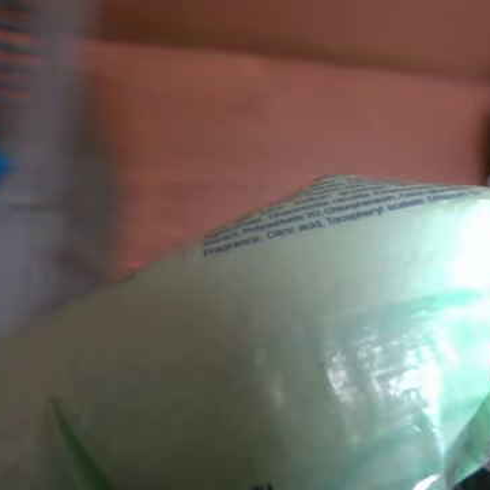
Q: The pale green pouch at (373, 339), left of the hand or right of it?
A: Right
